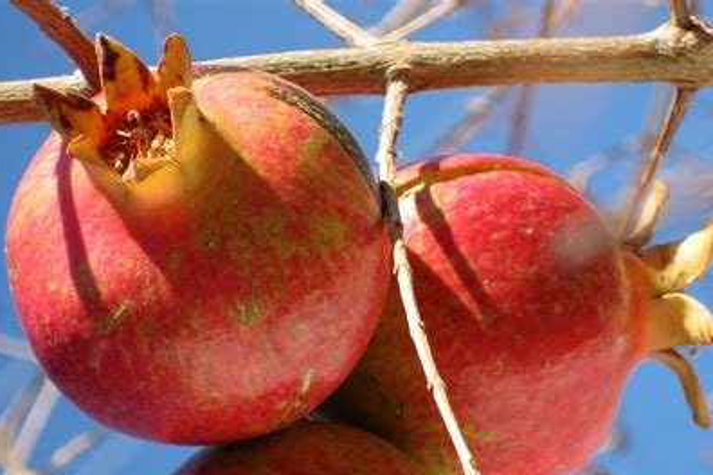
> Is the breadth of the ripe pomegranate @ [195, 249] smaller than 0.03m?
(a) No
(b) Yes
(a) No
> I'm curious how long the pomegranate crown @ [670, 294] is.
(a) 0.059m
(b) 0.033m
(a) 0.059m
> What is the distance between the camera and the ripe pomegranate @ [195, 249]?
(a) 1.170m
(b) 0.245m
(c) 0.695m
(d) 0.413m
(d) 0.413m
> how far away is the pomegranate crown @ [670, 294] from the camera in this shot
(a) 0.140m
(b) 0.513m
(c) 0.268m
(b) 0.513m
